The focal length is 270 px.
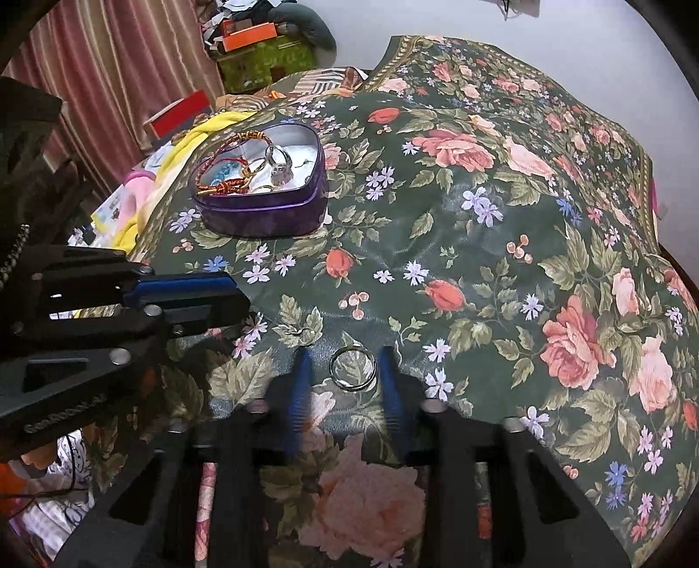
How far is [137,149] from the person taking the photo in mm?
1081

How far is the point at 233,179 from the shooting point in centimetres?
15.6

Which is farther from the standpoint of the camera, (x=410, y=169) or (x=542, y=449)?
(x=410, y=169)

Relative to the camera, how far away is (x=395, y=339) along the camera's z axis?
4.99 inches

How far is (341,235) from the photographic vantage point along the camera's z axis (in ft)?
0.54

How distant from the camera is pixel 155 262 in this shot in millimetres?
159

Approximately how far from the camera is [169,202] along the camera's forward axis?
0.24m

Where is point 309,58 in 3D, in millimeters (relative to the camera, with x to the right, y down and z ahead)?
(-188, -1413, 1196)

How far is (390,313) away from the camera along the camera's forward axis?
0.13 m

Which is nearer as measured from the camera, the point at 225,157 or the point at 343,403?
the point at 343,403

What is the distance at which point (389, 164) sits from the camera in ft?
0.59

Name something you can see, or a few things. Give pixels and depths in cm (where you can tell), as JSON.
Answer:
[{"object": "plain silver ring", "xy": [352, 367]}, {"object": "bedspread", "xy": [503, 227], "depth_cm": 13.9}]

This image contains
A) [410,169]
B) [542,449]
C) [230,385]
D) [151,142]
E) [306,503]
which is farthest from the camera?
[151,142]

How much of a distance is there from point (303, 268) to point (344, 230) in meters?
0.04

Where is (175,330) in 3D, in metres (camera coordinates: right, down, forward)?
(-0.066, 0.017, 0.093)

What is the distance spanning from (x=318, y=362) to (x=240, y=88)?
175.1 centimetres

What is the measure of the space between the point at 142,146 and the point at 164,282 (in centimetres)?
169.5

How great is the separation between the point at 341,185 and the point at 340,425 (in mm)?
157
